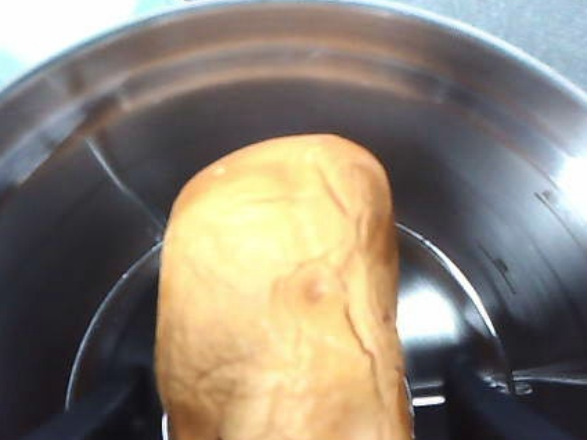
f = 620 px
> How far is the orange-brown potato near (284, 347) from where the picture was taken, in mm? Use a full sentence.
The camera sees the orange-brown potato near (284, 347) at a depth of 95 mm.
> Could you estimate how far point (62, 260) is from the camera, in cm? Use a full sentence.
Point (62, 260) sits 12.7 cm from the camera.
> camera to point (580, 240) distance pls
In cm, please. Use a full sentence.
The estimated depth of point (580, 240) from the camera is 11.3 cm.
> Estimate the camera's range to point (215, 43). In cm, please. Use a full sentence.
Looking through the camera, point (215, 43) is about 11.2 cm away.
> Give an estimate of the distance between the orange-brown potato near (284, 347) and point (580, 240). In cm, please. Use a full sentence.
The straight-line distance between the orange-brown potato near (284, 347) and point (580, 240) is 5.8 cm.
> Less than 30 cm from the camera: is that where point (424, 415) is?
Yep.
